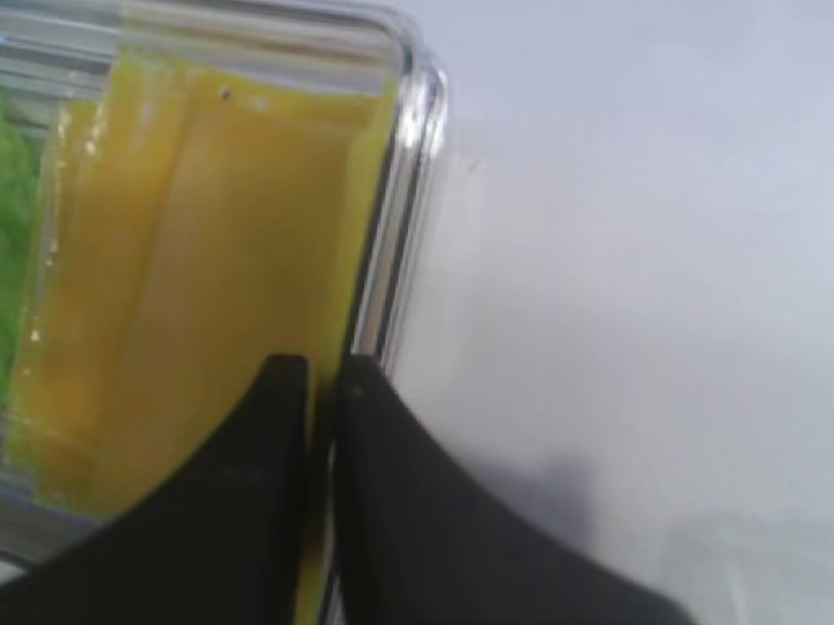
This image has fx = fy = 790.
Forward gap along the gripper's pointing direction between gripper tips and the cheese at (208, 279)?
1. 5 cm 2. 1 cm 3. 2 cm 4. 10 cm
1
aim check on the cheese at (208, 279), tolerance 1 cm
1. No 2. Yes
1
